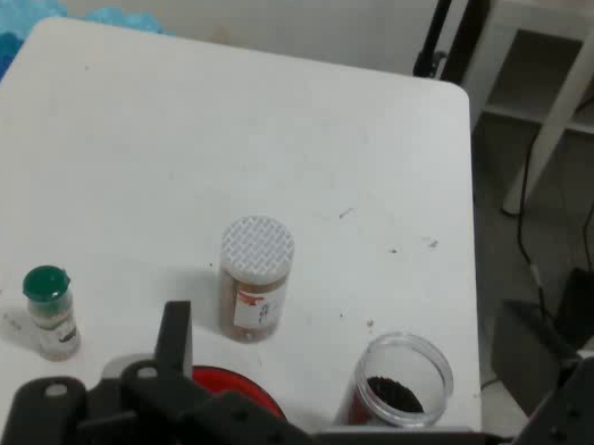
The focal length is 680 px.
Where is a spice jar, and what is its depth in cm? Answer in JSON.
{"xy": [257, 246], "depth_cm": 59.2}
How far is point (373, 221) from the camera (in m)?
0.77
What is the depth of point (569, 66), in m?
1.48
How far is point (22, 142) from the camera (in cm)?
81.4
